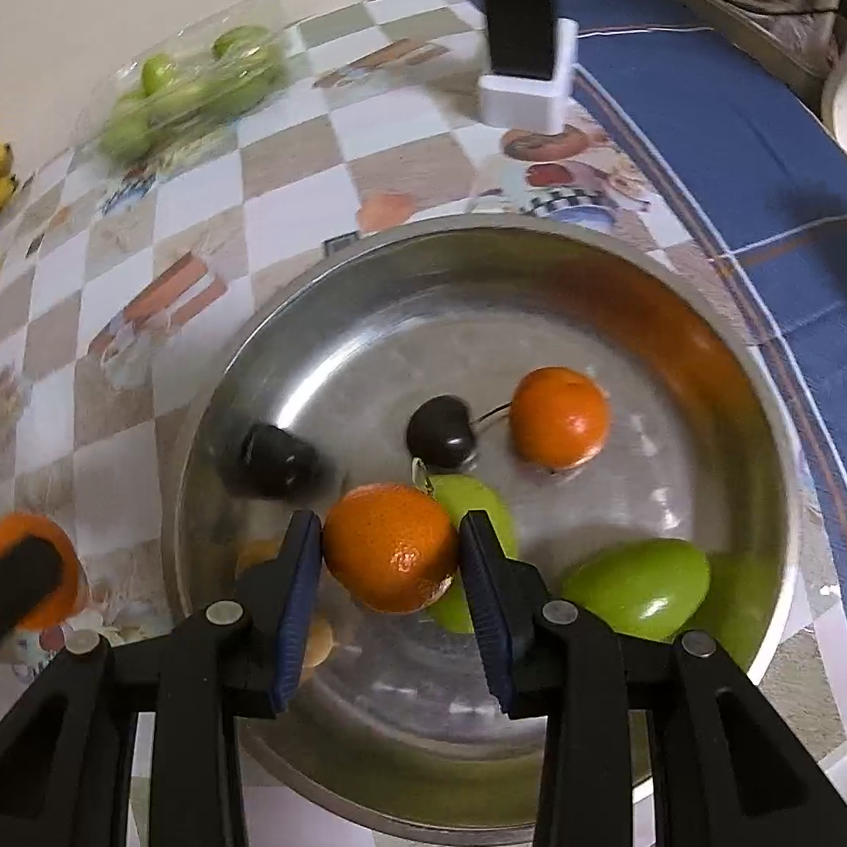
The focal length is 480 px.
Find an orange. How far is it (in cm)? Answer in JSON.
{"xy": [389, 542], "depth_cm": 10.9}
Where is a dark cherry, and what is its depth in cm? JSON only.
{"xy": [441, 431], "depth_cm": 17.1}
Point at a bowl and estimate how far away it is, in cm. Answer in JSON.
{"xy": [397, 738], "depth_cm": 15.0}
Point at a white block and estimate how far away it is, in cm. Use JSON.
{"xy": [514, 103], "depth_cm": 22.2}
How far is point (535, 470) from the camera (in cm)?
17.5
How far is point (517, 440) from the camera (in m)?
0.163
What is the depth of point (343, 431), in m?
0.198
